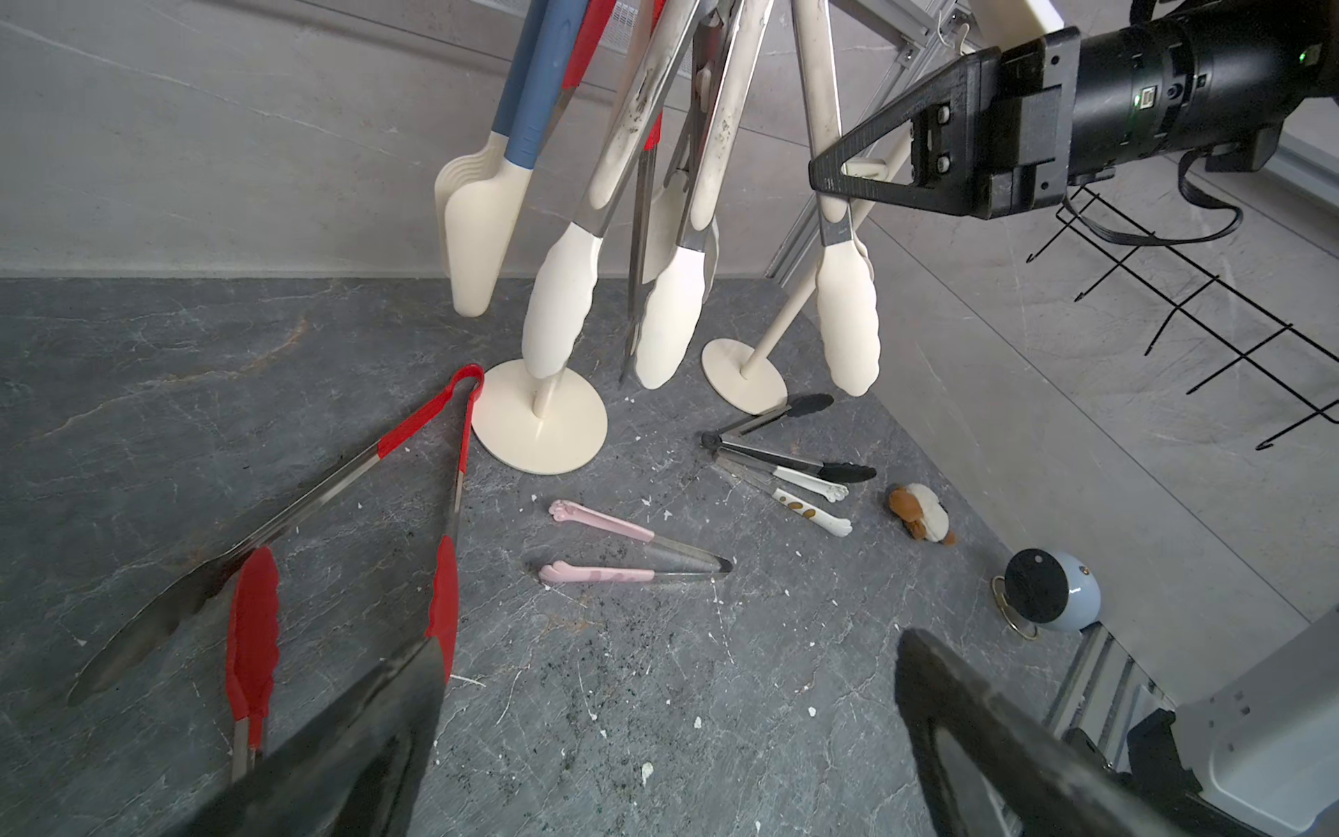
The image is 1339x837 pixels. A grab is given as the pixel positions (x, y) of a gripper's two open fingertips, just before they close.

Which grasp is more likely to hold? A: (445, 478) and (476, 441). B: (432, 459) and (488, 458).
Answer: B

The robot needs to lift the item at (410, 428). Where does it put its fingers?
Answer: [[415, 408], [481, 459]]

